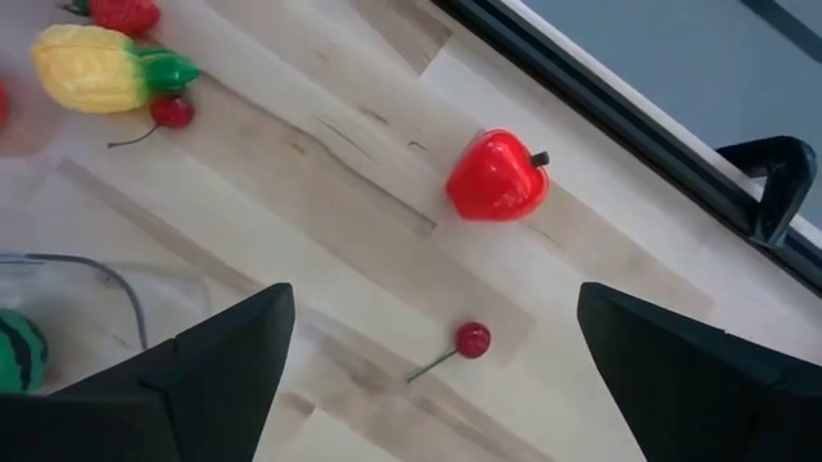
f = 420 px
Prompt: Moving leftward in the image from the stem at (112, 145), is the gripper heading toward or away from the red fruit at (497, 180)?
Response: away from

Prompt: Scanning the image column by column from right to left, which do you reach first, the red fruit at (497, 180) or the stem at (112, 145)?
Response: the red fruit

